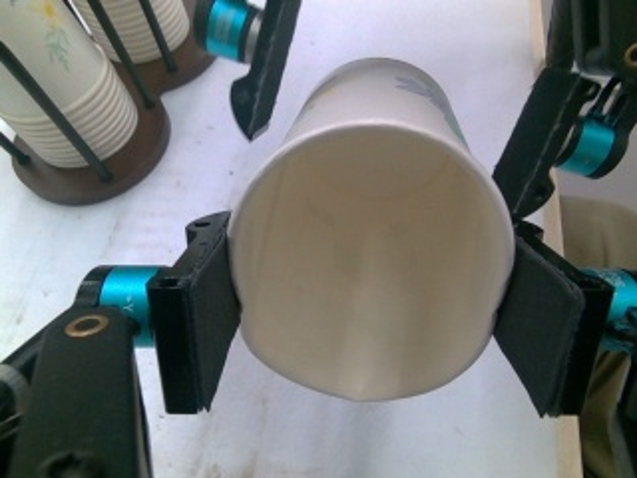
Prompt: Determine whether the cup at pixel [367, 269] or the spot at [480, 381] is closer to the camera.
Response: the cup at pixel [367, 269]

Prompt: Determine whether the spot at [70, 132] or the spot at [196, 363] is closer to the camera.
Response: the spot at [196, 363]

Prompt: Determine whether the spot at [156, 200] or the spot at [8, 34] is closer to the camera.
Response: the spot at [8, 34]

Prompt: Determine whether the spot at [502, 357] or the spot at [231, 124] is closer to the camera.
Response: the spot at [502, 357]

